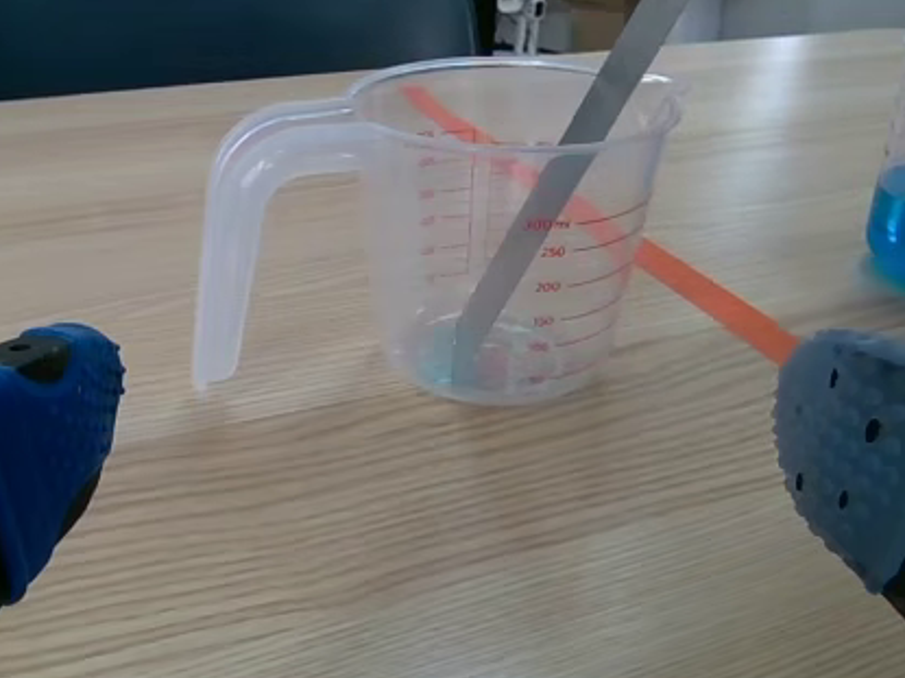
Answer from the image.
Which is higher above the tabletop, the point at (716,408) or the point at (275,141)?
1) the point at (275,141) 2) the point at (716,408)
1
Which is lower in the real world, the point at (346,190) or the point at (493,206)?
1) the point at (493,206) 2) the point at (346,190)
2
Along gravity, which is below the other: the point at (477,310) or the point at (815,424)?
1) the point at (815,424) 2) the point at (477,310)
2
